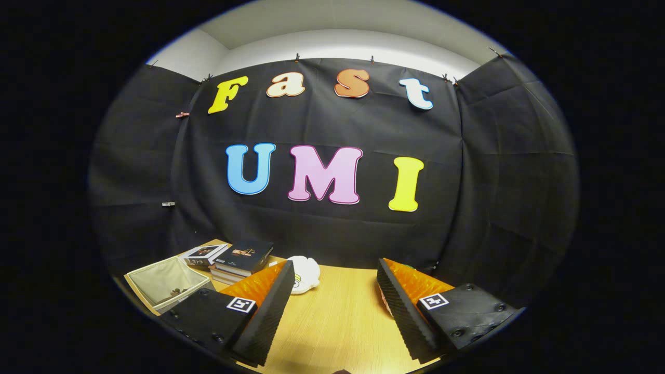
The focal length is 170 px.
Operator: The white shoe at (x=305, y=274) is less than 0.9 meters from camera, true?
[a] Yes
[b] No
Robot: [a] Yes
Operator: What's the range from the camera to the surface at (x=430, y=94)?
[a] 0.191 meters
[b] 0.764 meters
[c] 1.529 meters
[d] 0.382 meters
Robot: [b] 0.764 meters
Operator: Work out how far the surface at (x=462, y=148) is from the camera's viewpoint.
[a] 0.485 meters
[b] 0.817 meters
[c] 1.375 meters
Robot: [b] 0.817 meters
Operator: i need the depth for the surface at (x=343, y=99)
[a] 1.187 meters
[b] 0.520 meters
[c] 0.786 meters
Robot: [c] 0.786 meters
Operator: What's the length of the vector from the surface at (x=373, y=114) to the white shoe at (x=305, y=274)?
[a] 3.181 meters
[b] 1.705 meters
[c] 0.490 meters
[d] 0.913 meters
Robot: [d] 0.913 meters
